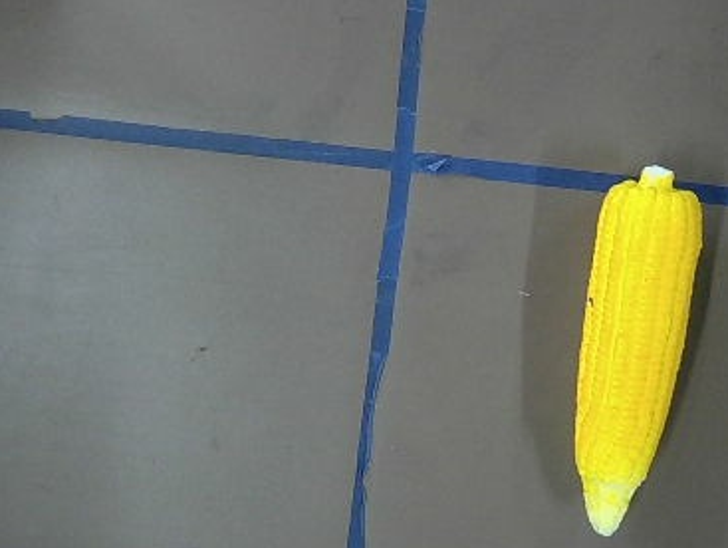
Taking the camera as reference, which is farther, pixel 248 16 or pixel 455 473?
pixel 455 473

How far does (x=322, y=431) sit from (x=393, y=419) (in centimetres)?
3.9

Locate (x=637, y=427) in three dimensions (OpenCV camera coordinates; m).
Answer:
(0.133, 0.075, 0.444)

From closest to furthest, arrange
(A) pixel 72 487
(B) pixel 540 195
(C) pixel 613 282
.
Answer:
(C) pixel 613 282
(B) pixel 540 195
(A) pixel 72 487

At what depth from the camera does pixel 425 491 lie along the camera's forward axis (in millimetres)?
501

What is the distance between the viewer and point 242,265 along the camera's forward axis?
482 millimetres

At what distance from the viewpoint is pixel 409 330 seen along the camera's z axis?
19.09 inches

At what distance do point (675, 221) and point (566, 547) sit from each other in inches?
7.63

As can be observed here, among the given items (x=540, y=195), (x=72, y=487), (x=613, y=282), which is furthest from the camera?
(x=72, y=487)

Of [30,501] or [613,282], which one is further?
[30,501]

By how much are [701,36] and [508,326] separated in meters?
0.177

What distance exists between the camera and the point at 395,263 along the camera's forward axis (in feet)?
1.571

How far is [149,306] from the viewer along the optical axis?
0.488m

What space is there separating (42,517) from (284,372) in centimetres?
15.4

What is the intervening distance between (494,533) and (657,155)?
8.65 inches

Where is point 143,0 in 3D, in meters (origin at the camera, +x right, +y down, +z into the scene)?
(-0.110, -0.136, 0.460)

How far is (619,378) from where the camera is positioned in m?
0.439

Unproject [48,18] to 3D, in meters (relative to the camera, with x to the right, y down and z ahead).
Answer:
(-0.157, -0.128, 0.463)

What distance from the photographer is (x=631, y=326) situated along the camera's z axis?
1.422 feet

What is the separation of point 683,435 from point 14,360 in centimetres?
35.7

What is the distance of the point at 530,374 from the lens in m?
0.487

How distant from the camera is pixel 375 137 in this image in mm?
468
